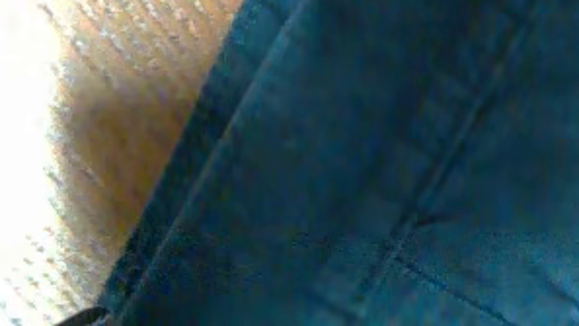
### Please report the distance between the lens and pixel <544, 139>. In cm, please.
The depth is 15.1 centimetres.

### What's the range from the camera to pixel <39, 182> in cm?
I'd say 13.2 centimetres.

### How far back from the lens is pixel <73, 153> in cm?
It's about 13.2 centimetres away.

